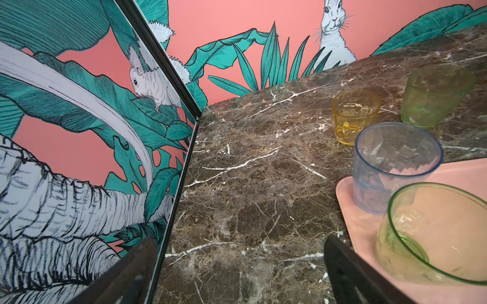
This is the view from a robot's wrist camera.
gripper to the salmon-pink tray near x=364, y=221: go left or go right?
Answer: right
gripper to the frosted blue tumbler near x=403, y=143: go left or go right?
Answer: right
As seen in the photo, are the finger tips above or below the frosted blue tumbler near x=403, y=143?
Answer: below
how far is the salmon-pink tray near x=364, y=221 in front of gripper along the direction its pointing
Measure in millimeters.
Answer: roughly 146 millimeters
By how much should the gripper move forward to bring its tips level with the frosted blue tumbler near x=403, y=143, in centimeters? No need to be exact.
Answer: roughly 15 centimeters
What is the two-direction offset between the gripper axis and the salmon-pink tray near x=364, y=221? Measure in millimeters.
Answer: 220 millimeters right, 151 millimeters down
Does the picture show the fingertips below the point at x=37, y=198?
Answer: yes
